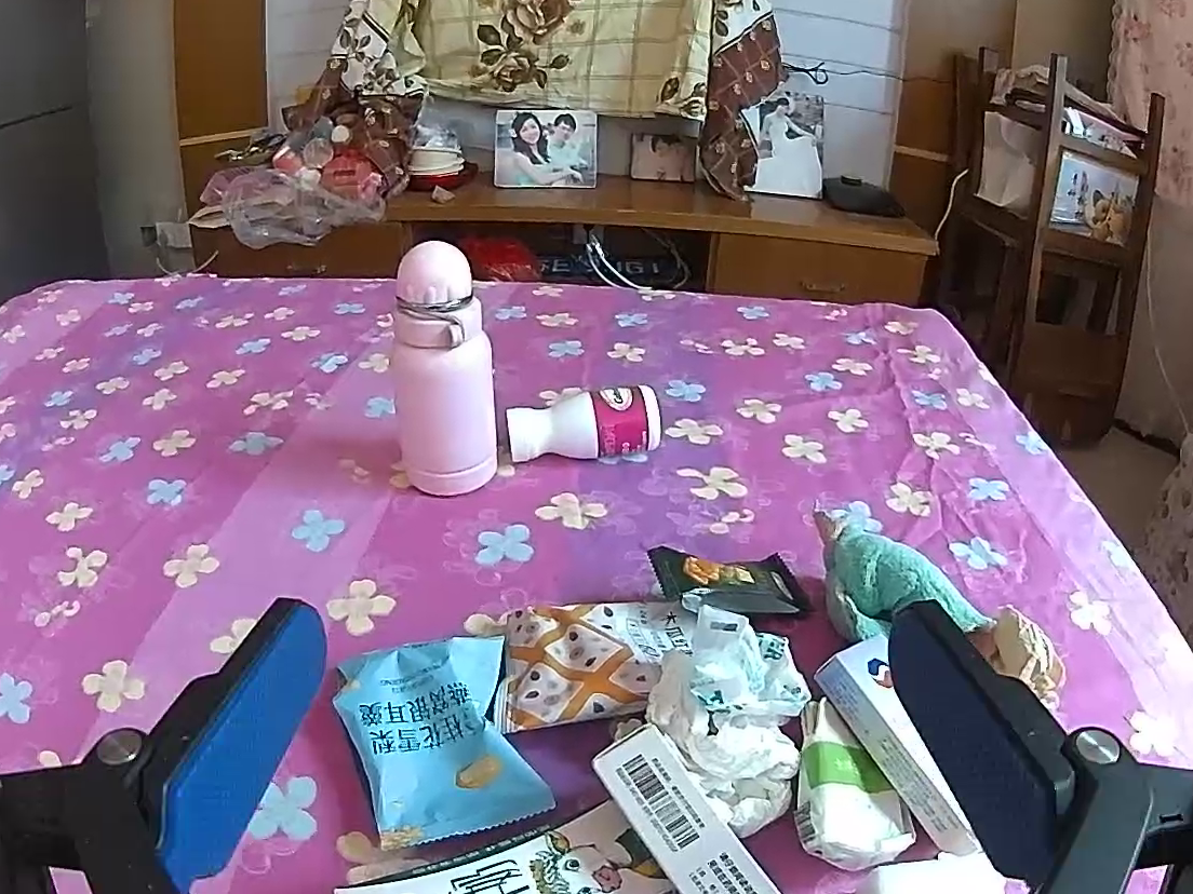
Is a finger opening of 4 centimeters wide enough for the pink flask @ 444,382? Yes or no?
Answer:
No
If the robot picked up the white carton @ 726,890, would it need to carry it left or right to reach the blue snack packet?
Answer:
left
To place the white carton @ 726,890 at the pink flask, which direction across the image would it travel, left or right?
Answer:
left
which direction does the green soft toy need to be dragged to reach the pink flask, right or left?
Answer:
left
